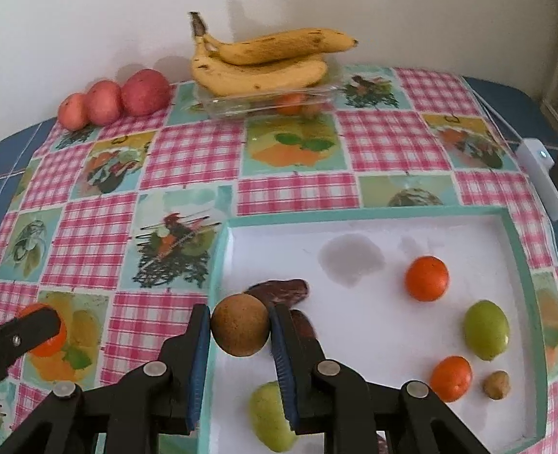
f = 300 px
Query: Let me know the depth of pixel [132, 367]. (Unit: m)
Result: About 0.219 meters.
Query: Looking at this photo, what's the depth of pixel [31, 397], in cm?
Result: The depth is 19.4 centimeters.
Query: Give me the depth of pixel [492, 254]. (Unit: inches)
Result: Around 9.6 inches.
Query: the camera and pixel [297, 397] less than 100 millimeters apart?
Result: Yes
